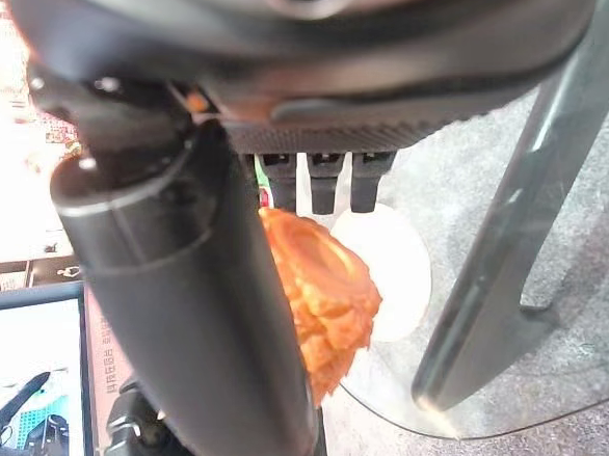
nearest to cam (the spot at pixel (396,119)|the spot at pixel (309,338)): The spot at pixel (396,119).
distant one of the spot at pixel (329,290), the spot at pixel (192,431): The spot at pixel (329,290).
real distance the spot at pixel (396,119) to the spot at pixel (192,431): 8 centimetres.
the spot at pixel (246,292) observed depth: 7 centimetres.
camera range to the spot at pixel (371,121): 6 centimetres.
the spot at pixel (250,400) distance from viewpoint: 7 centimetres.
